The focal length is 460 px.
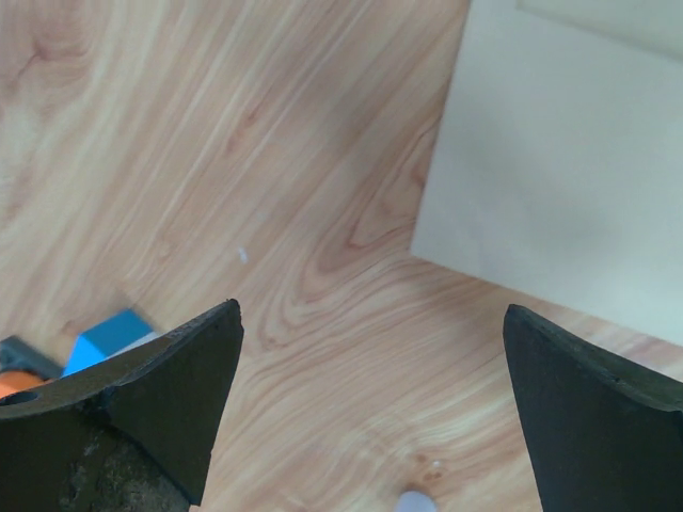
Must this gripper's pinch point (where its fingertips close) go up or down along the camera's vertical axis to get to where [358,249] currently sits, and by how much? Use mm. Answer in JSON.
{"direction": "up", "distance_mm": 22}

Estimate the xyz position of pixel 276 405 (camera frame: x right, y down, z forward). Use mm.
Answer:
(-34, 79, 245)

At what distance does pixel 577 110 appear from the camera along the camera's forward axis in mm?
145

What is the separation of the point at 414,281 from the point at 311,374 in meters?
0.077

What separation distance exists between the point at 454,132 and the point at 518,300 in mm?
68

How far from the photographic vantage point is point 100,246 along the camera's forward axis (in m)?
0.261

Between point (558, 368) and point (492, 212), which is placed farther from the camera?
point (492, 212)

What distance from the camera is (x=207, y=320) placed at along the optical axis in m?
0.124

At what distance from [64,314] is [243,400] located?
0.131 metres

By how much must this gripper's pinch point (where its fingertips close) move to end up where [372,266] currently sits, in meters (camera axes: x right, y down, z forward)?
(0.004, -0.015, 0.047)

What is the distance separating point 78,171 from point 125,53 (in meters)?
0.071

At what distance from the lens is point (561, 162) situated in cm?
15.2

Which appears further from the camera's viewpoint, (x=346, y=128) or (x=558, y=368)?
(x=346, y=128)

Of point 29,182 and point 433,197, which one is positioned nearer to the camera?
point 433,197

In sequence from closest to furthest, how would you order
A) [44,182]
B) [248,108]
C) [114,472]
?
[114,472]
[248,108]
[44,182]

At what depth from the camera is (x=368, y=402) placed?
22.0cm

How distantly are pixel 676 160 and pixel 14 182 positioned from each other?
1.052 feet

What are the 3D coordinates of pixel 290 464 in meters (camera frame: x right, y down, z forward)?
(-0.028, 0.115, 0.255)

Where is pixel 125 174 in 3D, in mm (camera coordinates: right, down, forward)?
(-107, -41, 237)

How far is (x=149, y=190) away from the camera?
23.4 centimetres

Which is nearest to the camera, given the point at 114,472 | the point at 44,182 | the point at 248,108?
the point at 114,472

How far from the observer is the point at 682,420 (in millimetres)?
61

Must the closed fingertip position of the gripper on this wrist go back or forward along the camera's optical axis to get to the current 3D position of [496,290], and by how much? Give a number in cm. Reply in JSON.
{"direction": "forward", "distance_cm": 2.8}

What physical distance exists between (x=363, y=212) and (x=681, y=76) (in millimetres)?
116

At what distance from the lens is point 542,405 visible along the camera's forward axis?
111 mm

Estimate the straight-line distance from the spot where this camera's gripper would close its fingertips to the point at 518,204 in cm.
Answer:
6.7

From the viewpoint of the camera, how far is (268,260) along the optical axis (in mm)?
218
